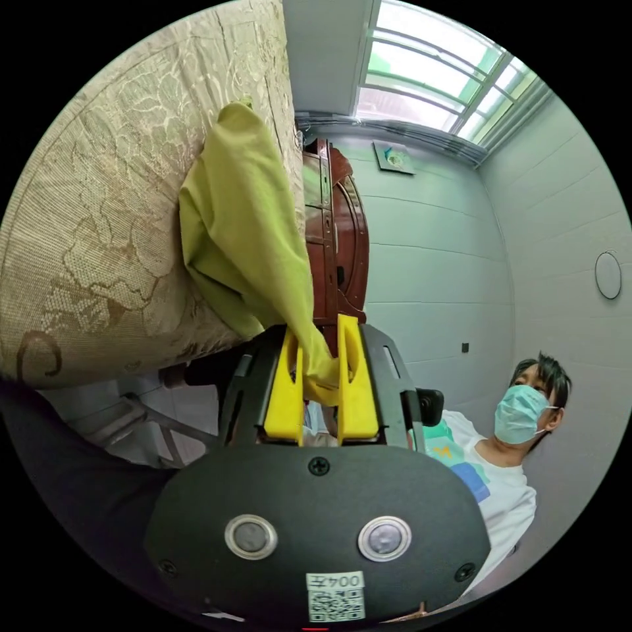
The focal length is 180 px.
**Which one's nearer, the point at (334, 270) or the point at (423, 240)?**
the point at (334, 270)

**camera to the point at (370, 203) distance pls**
2.14m

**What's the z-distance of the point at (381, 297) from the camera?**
2.14m

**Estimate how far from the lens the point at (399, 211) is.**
2.14m

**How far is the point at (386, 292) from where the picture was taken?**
2.14m

